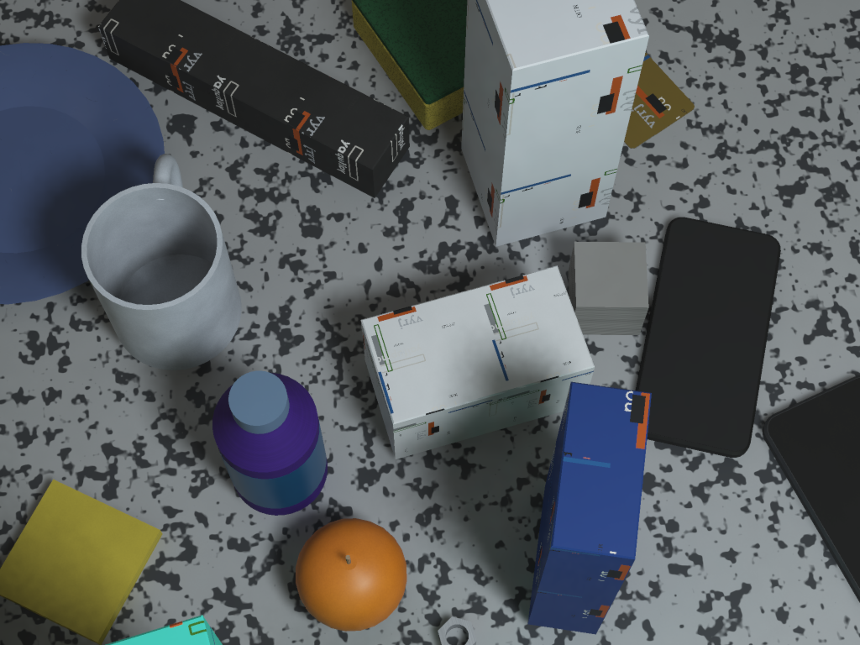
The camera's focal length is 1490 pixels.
What's nearer the camera in this picture, the surface at (65, 123) or the nut at (457, 624)?
=> The nut at (457, 624)
Can you tell me whether the mug at (162, 265) or the box at (590, 507) is closer to the camera?
=> The box
Depth reading at the cube at (609, 287) in inches?
=> 34.4in
How much more remote from the camera is the surface at (410, 123) than the surface at (603, 584) in inches?
=> 9.3in
I want the depth gap: how far behind the surface at (254, 373) is the surface at (411, 41) in inches?
=> 6.9in
